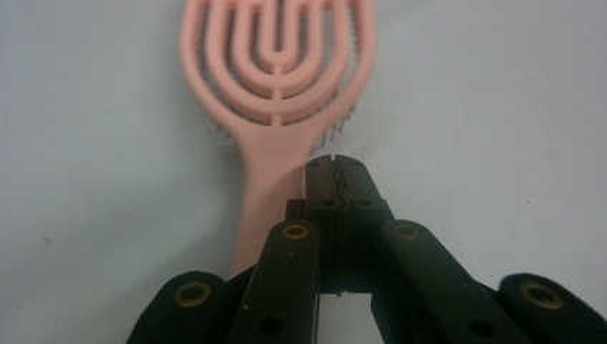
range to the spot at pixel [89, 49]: 0.146 metres
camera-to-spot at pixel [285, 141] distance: 0.097 metres
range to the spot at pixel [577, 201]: 0.143 metres
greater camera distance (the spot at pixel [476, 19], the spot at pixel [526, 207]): the spot at pixel [476, 19]
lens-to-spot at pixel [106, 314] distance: 0.105 metres
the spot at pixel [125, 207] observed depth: 0.120 metres
